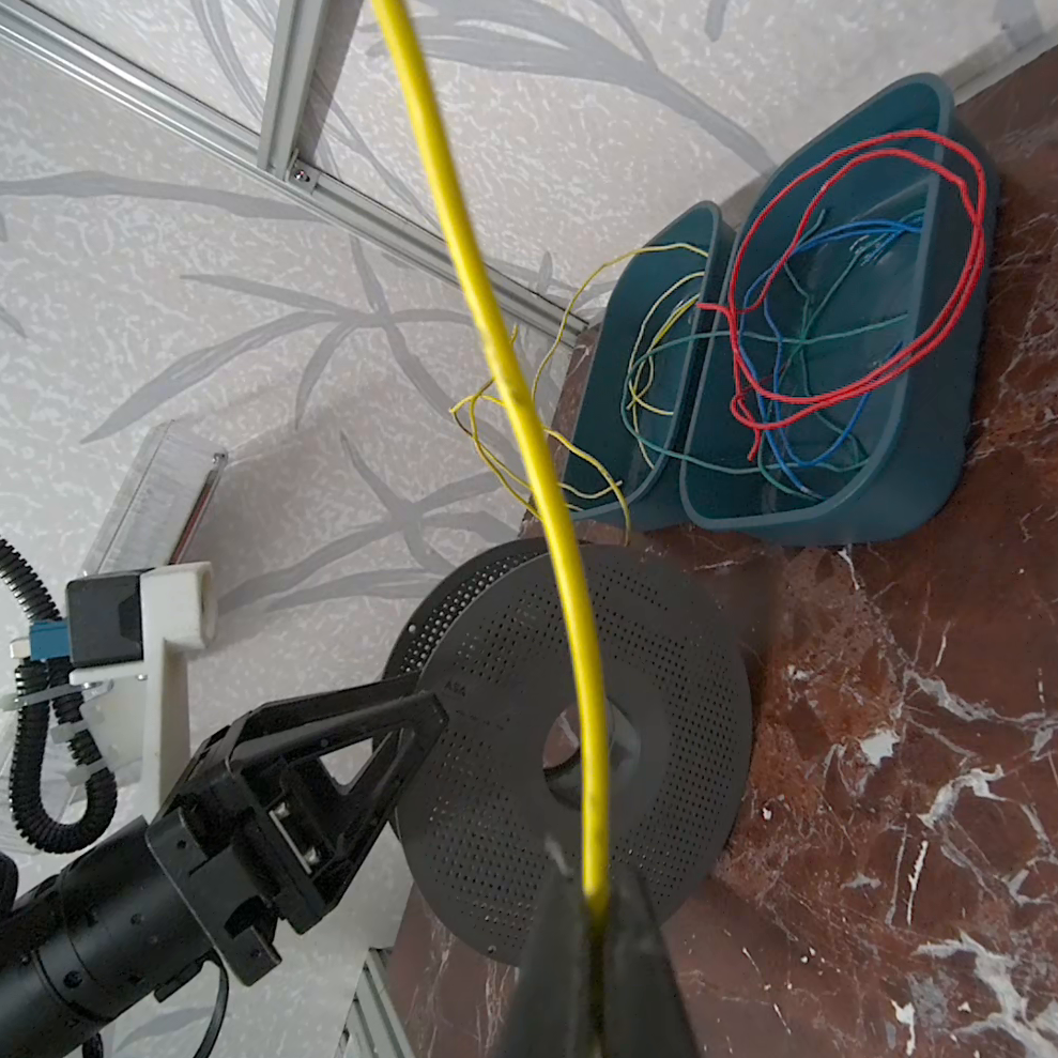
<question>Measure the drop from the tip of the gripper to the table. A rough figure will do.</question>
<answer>246mm.</answer>
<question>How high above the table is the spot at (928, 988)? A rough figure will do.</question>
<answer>0mm.</answer>
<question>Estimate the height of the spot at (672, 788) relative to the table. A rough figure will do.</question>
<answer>48mm.</answer>
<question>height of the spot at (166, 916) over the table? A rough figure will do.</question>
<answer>269mm.</answer>
